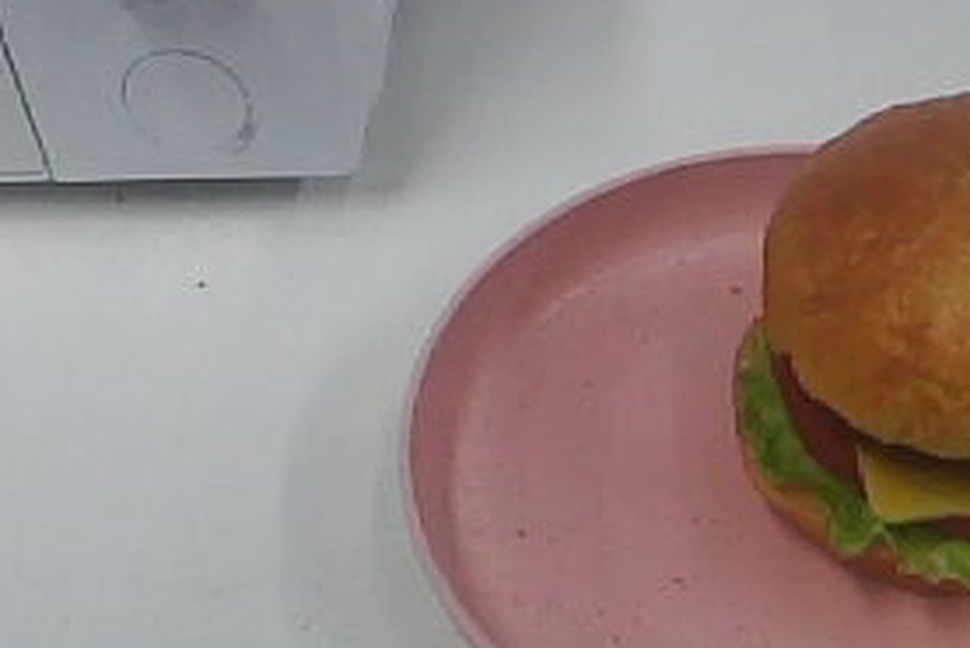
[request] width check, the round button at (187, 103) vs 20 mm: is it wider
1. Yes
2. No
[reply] 1
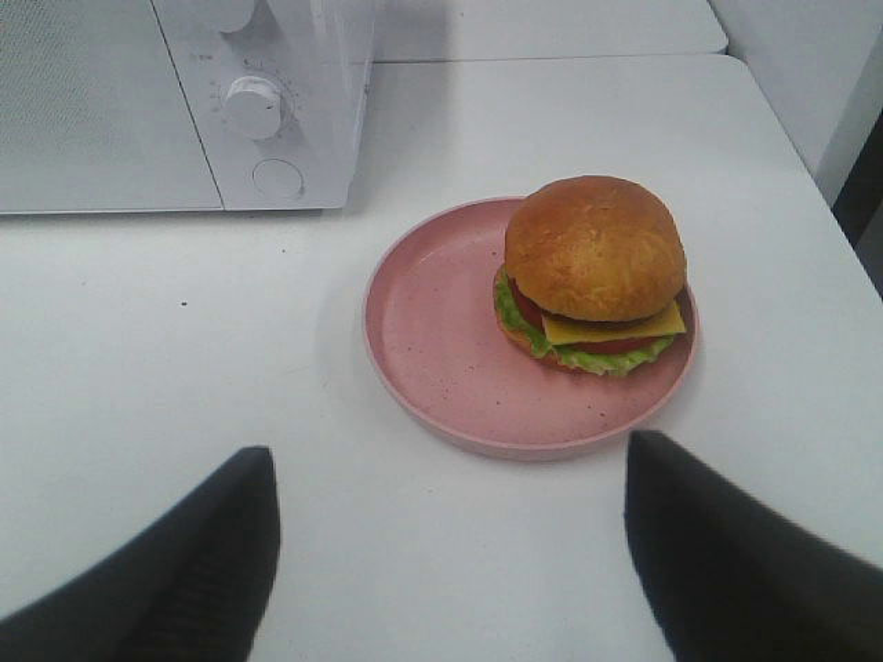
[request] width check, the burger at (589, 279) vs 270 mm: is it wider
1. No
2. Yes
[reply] 1
